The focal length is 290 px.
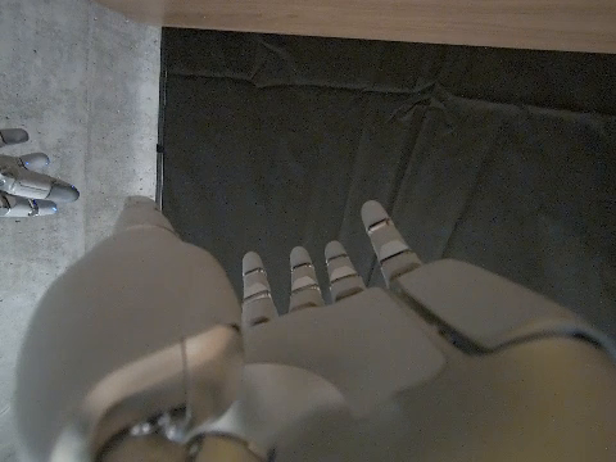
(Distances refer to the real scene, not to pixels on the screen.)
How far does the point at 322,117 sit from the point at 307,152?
7.3 cm

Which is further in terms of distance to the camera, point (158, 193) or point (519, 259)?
point (158, 193)

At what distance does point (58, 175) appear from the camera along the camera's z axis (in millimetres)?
708

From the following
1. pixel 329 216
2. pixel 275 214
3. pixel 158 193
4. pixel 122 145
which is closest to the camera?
pixel 329 216

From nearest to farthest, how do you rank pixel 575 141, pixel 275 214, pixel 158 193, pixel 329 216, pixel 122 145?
pixel 575 141
pixel 329 216
pixel 275 214
pixel 122 145
pixel 158 193

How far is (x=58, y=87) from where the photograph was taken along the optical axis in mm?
653

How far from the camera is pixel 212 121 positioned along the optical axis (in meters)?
0.78

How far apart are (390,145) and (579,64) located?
246 mm

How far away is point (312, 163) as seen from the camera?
0.65m

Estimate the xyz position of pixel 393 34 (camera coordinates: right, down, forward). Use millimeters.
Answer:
(138, -306, 522)

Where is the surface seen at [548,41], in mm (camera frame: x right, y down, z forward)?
(314, -232, 448)

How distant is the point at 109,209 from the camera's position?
0.87 meters

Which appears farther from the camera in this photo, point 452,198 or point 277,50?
point 277,50

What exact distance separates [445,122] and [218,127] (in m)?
0.54

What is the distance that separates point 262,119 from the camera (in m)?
0.70

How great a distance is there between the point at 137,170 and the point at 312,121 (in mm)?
662

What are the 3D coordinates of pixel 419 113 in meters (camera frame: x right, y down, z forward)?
(0.188, -0.189, 0.546)

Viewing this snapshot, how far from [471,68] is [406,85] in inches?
3.69

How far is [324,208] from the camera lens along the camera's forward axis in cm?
65.2

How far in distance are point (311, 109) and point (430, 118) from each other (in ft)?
0.77

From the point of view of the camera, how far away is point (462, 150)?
0.53 meters

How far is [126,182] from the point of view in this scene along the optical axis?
895 mm
